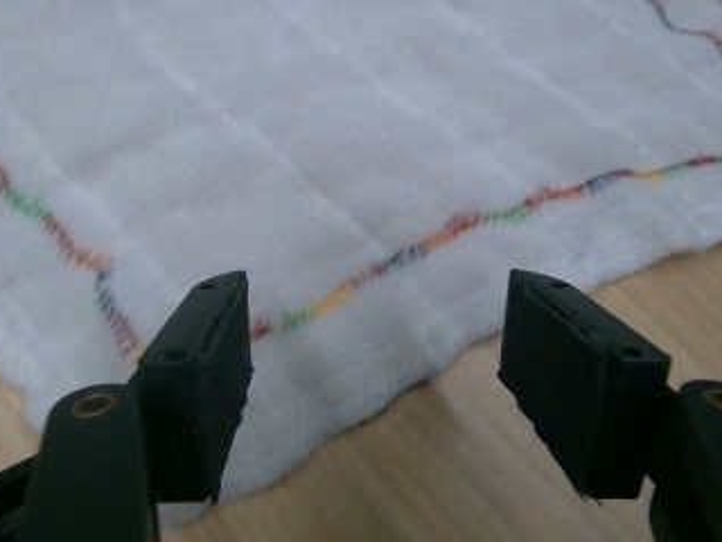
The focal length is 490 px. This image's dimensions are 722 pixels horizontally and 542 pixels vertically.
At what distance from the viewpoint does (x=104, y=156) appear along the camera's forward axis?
0.13 m

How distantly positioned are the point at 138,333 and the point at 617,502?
4.72 inches

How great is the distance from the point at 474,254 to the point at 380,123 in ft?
0.16

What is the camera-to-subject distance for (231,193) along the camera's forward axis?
0.13 meters

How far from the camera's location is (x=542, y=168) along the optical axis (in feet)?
0.52

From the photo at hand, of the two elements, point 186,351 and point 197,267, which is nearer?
point 186,351

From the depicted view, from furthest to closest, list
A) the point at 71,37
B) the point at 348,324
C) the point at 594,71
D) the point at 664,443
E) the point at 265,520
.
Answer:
1. the point at 594,71
2. the point at 71,37
3. the point at 348,324
4. the point at 265,520
5. the point at 664,443

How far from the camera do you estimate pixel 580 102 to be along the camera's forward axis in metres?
0.17

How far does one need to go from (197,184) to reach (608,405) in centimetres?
11.0

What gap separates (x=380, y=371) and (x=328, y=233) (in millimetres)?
39

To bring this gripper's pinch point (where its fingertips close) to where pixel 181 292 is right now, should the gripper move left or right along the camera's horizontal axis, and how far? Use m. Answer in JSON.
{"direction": "left", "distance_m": 0.048}

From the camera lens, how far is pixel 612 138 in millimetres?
167

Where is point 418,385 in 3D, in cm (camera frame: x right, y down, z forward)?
(1.4, 2.9, 12.5)

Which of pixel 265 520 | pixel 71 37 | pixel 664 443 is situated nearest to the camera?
pixel 664 443

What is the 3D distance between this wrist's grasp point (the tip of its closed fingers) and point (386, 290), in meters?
0.02

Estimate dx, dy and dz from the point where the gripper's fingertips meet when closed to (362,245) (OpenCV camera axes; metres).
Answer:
(-0.003, -0.014, 0.024)

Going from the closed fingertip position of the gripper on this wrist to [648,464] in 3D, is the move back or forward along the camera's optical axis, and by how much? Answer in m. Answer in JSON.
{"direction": "back", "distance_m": 0.043}

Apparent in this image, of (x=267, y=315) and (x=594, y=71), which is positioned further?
(x=594, y=71)

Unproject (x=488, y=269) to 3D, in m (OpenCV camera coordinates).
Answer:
(0.036, 0.000, 0.141)

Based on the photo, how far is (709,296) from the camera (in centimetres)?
14.8

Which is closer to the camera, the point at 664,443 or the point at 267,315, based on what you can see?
the point at 664,443

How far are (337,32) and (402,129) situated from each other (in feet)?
0.15

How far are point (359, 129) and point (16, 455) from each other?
120 mm

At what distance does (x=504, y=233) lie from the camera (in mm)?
146

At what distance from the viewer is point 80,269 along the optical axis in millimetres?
121

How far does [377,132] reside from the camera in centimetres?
14.7

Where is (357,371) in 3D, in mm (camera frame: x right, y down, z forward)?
(-1, 25, 124)
